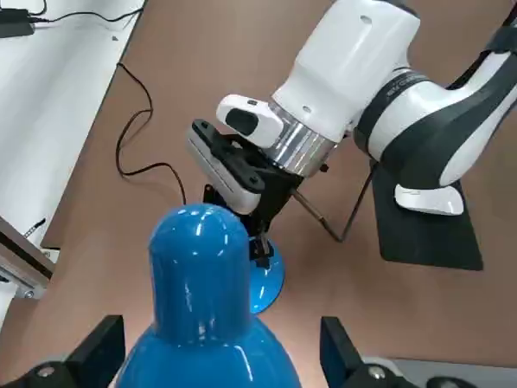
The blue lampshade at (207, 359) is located 1in from the end effector's fingertips.
